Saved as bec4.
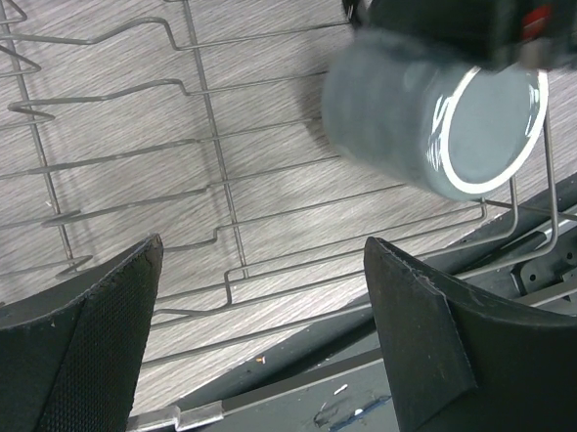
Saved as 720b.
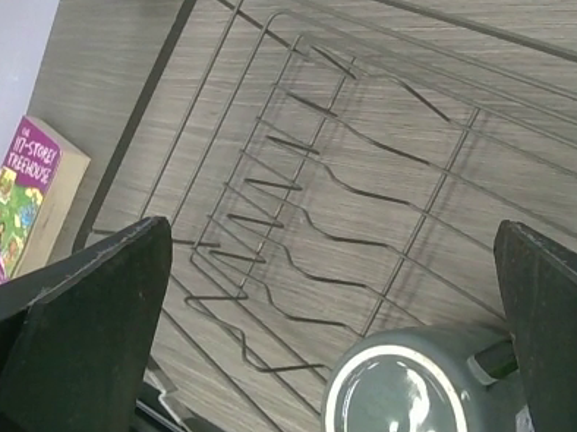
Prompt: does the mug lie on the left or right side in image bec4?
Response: right

